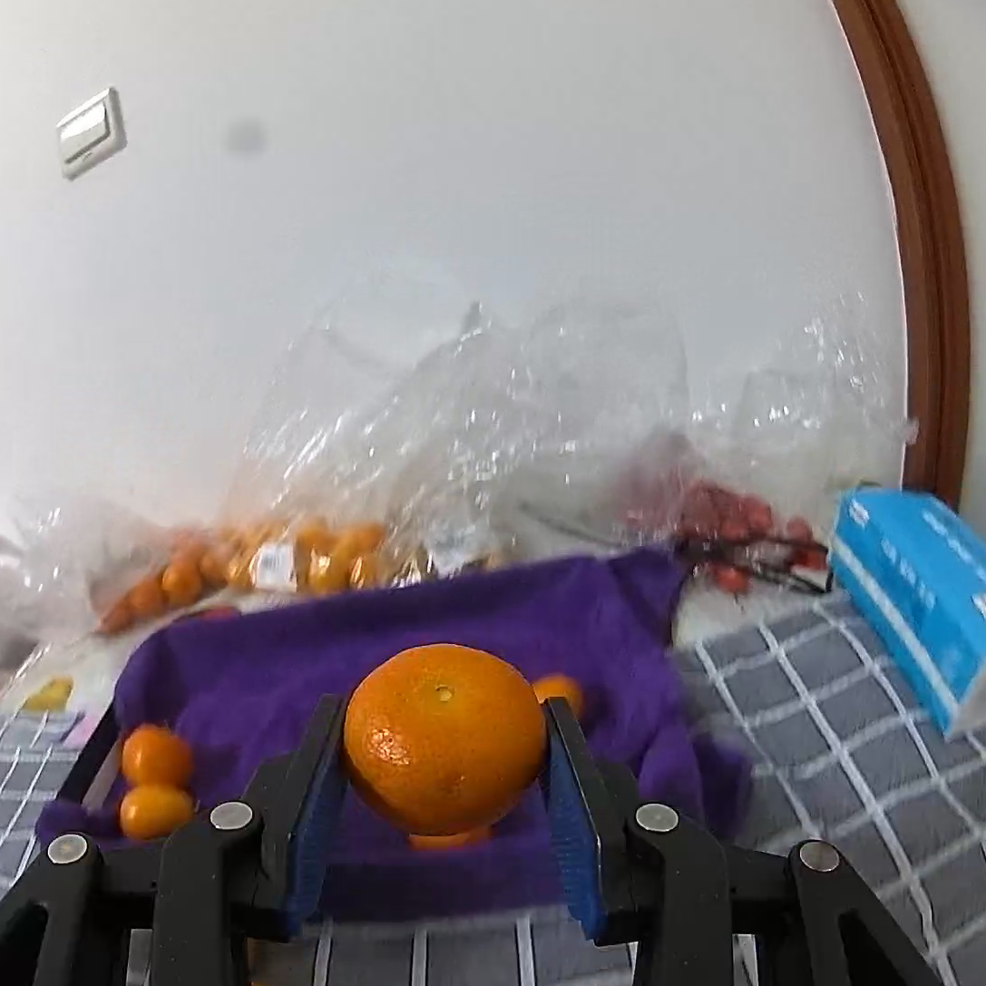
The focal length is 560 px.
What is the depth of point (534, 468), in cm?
36.0
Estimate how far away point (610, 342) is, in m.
0.268
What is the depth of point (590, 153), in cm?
36.1
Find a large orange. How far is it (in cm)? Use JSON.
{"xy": [441, 727], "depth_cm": 9.8}
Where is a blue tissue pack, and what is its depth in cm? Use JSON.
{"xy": [920, 567], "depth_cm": 21.2}
